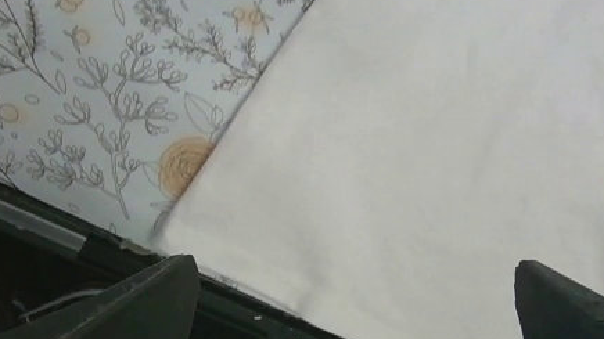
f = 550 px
So how far away from us is the cloth seen at (550, 69) in this picture? Give it in meters. Roughly is fine.
=> Somewhere near 0.35 m.
Can you see if the cloth seen at (550, 69) is left of the fingertips? (yes/no)
=> No
